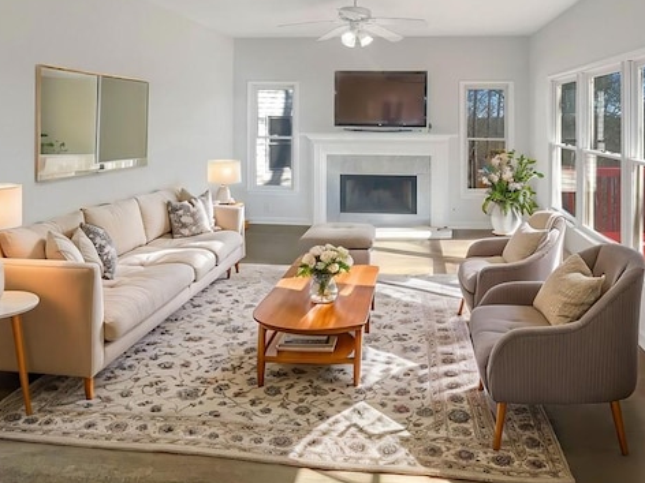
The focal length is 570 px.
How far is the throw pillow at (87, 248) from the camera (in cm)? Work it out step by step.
Opposite edges: (74, 231), (102, 274)
Real size ≈ 35.6 cm
Apparent size = √((102 − 74)² + (274 − 231)²) = 51 px
Depth = focal length × real size ÷ apparent size = 570 × 35.6 ÷ 51 = 397.9 cm
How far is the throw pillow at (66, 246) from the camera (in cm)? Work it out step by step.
Opposite edges: (45, 257), (83, 257)
Real size ≈ 23.7 cm
Apparent size = 83 − 45 = 38 px
Depth = focal length × real size ÷ apparent size = 570 × 23.7 ÷ 38 = 355.5 cm
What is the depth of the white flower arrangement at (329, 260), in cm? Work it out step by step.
Opposite edges: (298, 264), (353, 263)
Real size ≈ 35.1 cm
Apparent size = √((353 − 298)² + (264 − 263)²) = 55 px
Depth = focal length × real size ÷ apparent size = 570 × 35.1 ÷ 55 = 363.8 cm
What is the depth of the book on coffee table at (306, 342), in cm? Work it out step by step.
Opposite edges: (276, 341), (335, 344)
Real size ≈ 35.7 cm
Apparent size = √((335 − 276)² + (344 − 341)²) = 59 px
Depth = focal length × real size ÷ apparent size = 570 × 35.7 ÷ 59 = 344.9 cm
